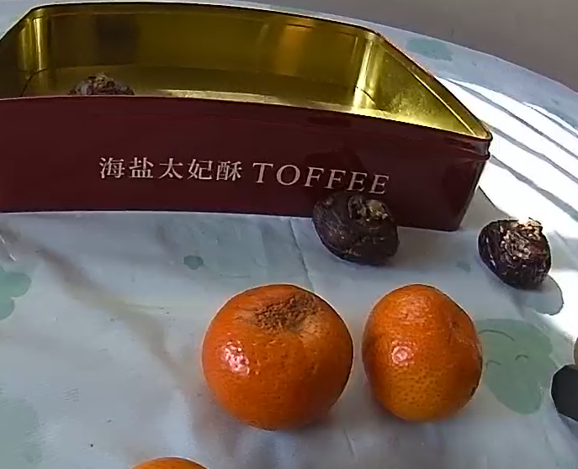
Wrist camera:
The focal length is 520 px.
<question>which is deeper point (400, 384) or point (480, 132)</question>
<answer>point (480, 132)</answer>
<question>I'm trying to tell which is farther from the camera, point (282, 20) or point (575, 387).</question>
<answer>point (282, 20)</answer>
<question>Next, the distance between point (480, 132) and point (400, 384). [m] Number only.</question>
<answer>0.150</answer>
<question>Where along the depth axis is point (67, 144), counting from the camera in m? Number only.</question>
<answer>0.183</answer>
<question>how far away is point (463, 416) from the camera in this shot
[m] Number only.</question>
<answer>0.161</answer>
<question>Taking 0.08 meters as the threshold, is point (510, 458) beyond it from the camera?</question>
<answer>Yes</answer>
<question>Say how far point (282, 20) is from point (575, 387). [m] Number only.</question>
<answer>0.289</answer>
